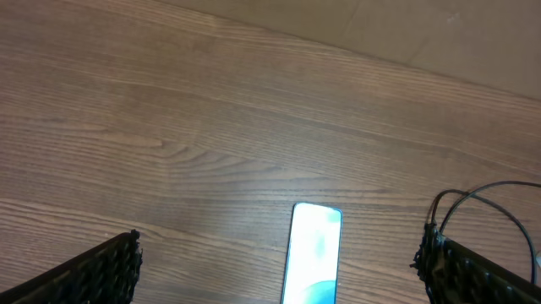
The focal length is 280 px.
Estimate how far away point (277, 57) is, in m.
0.497
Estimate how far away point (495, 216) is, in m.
0.468
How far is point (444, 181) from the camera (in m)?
0.474
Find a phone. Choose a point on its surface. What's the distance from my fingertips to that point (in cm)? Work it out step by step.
Where the fingertips would meet: pixel (268, 249), depth ≈ 9.5 cm
Phone: pixel (310, 278), depth ≈ 38.9 cm
Forward = object depth - fingertip depth = 38.9 - 9.5 = 29.4 cm
Right of the fingertips ≈ 5.7 cm
Down from the fingertips ≈ 14.5 cm
Total distance = √(forward² + right² + down²) = √(29.4² + 5.7² + 14.5²) = 33.3 cm
